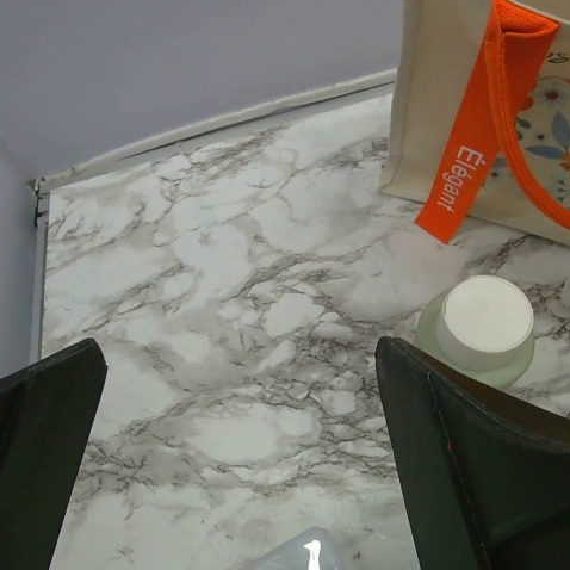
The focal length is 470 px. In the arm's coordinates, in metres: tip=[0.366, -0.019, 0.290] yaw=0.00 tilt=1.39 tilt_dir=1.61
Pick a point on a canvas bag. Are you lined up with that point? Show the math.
Canvas bag: at (518, 90)
Spot straight below the gripper: (316, 473)
Offset right in the image ~ 0.155 m
Offset up in the image ~ 0.190 m
Image right, in the arm's axes = (cos(yaw), sin(yaw)) = (cos(0.00), sin(0.00)) = (1.000, 0.000)
Image up, in the arm's axes = (-sin(yaw), cos(yaw)) = (0.000, 1.000)
Move = offset right * image right + offset up * image up = 0.155 * (1.000, 0.000) + 0.190 * (0.000, 1.000) = (0.155, 0.190) m
New position = tip + move = (0.366, -0.019) + (0.155, 0.190) = (0.521, 0.171) m
Distance to move = sqrt(0.155**2 + 0.190**2) = 0.245 m
Lined up (within 0.02 m)? 0.245 >= 0.02, so no
